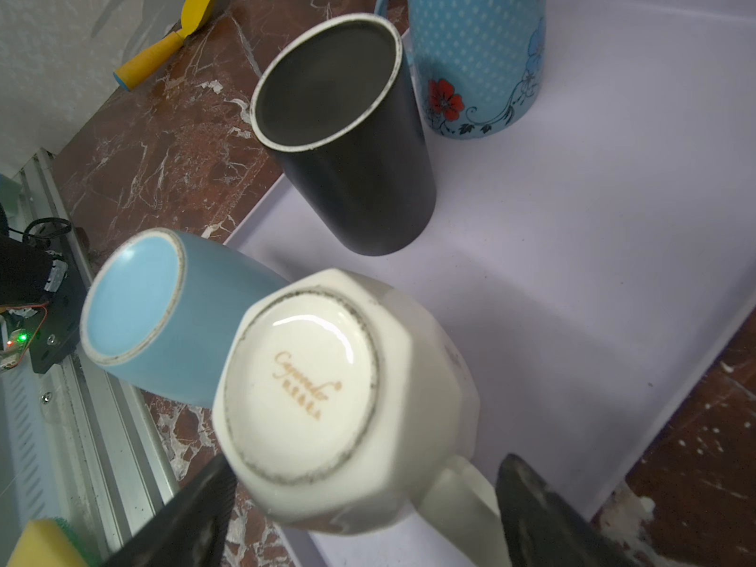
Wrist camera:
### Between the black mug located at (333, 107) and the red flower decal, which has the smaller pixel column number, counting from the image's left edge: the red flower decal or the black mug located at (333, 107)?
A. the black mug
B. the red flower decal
A

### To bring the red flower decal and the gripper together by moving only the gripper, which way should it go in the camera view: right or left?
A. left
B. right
B

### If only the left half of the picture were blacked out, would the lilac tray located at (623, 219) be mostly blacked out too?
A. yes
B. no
B

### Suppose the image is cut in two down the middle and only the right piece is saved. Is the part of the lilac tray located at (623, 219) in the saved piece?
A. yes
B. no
A

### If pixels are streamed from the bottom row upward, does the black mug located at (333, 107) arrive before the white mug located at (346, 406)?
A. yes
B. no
B

